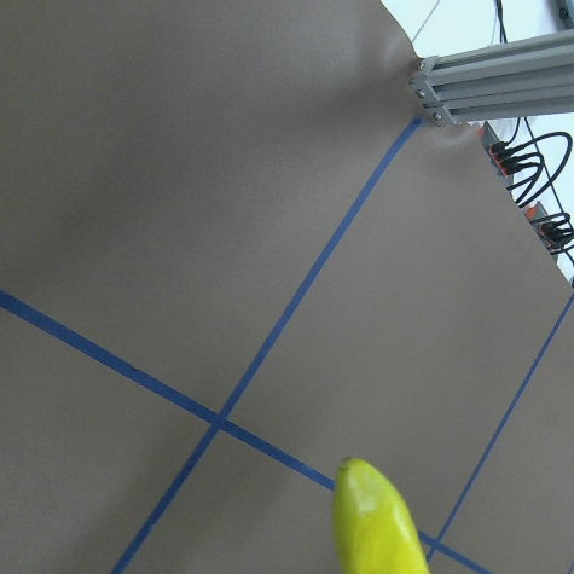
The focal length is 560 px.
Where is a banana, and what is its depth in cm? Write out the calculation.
Pixel: (375, 532)
Endpoints: (334, 532), (409, 514)
Span in the image = √((409 - 334)² + (532 - 514)²) = 77 px
Physical span ≈ 3.4 cm
Distance from the camera = focal length · physical span / span in the image = 560 · 3.4 / 77 = 24.7 cm
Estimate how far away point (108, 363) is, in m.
0.436
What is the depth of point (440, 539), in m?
0.725
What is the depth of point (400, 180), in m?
0.574
